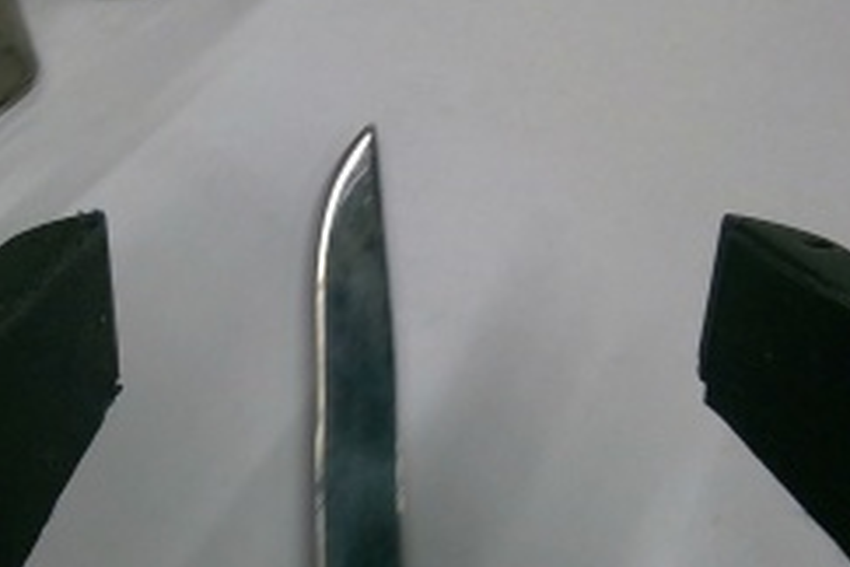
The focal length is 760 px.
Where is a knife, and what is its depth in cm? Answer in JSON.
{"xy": [355, 400], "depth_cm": 14.5}
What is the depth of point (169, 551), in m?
0.128
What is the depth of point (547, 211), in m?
0.176
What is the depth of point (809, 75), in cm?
21.0
